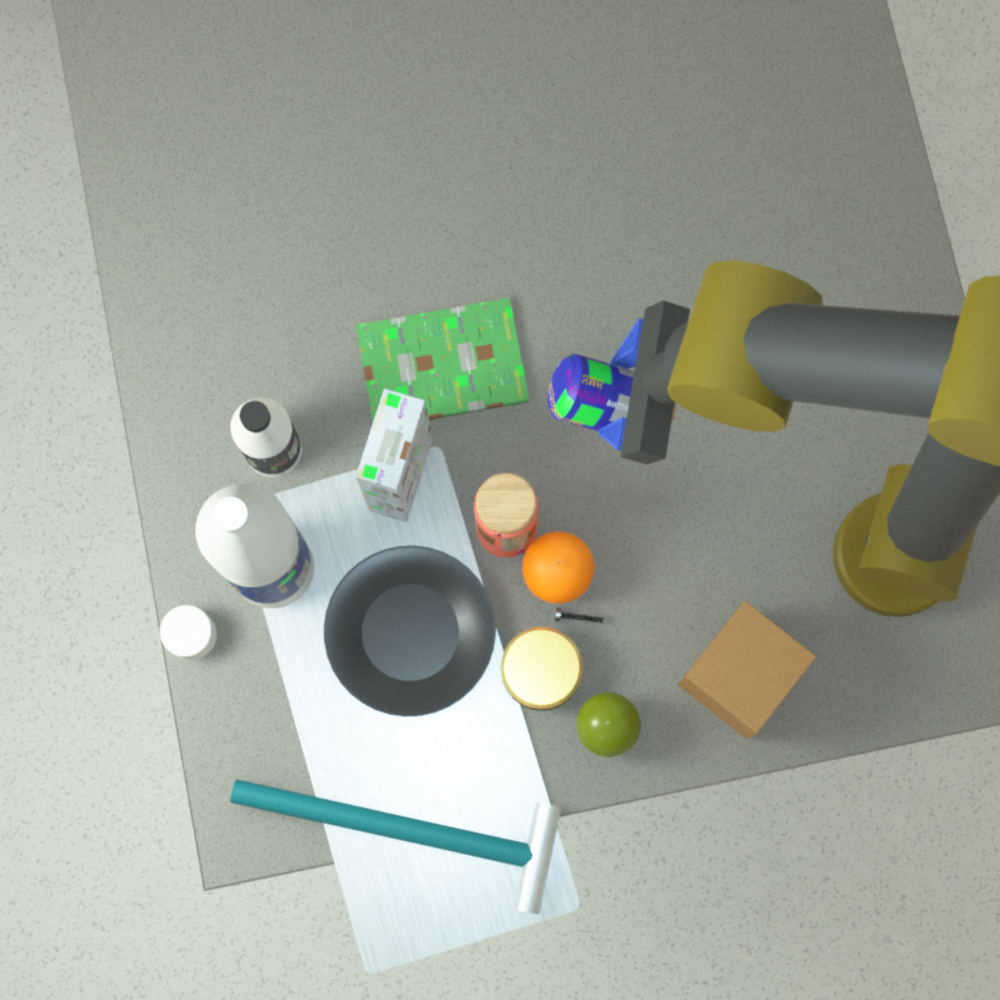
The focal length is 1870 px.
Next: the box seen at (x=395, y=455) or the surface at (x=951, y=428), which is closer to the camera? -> The surface at (x=951, y=428).
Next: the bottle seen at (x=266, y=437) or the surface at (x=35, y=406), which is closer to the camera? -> The bottle seen at (x=266, y=437).
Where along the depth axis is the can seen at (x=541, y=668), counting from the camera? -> 1.93 metres.
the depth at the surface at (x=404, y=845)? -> 1.93 metres.
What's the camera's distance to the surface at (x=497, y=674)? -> 1.97 metres.
